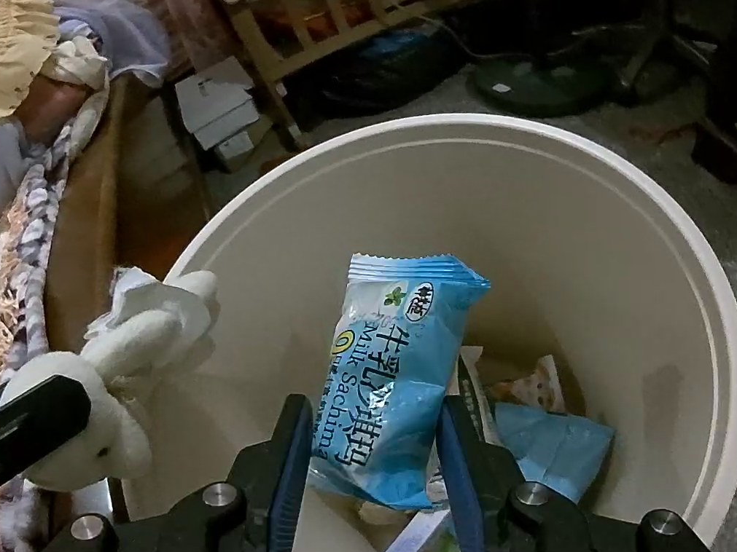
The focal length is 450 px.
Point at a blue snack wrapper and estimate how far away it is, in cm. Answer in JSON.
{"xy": [558, 451], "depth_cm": 26.9}
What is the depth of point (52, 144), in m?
0.409
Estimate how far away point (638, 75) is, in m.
0.781
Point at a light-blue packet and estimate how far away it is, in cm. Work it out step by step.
Location: (404, 309)
Edge pixels: (331, 358), (446, 388)
Size in pixels = √((446 − 331)² + (388 − 358)²) = 119 px
Physical size ≈ 3.1 cm
Distance = focal length × physical size / size in pixels = 450 × 3.1 / 119 = 11.7 cm
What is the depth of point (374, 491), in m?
0.103
